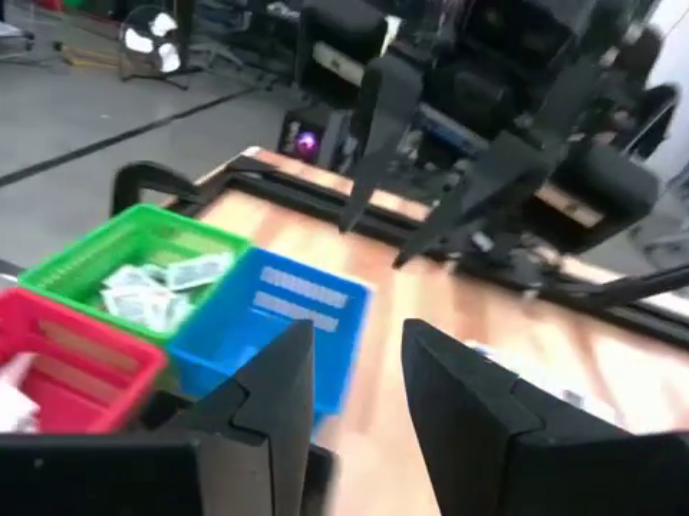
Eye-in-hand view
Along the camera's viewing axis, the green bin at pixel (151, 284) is 38.5 centimetres out.
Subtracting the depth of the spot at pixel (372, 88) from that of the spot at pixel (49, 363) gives 8.0 centimetres.
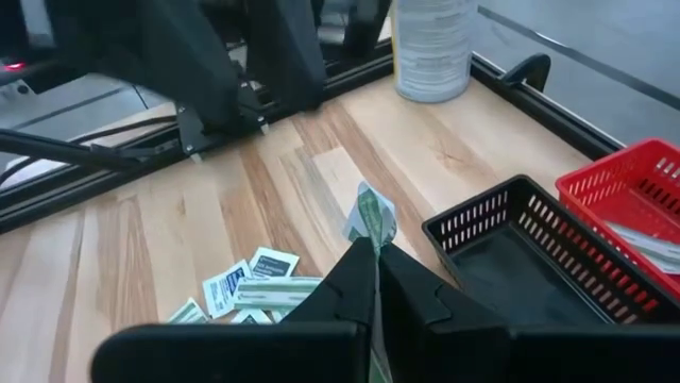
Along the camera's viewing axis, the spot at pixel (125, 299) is 36.5 centimetres out.
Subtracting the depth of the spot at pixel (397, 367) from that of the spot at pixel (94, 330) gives 27.1 centimetres.
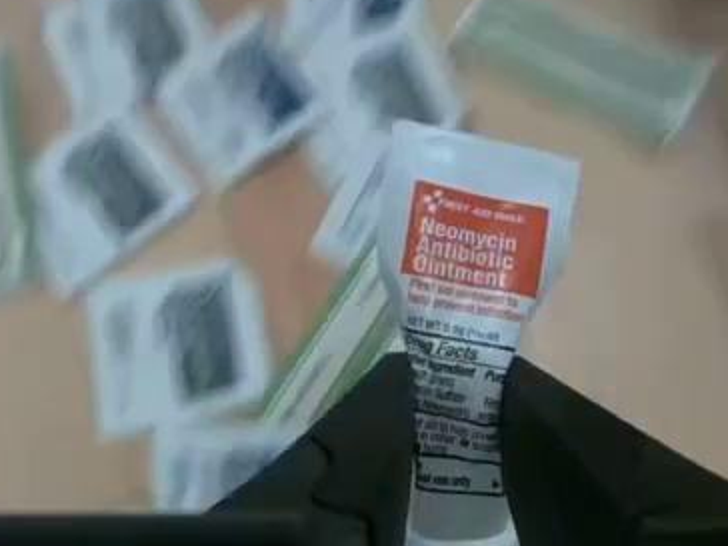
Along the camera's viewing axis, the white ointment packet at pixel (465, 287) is 10.0 centimetres out.
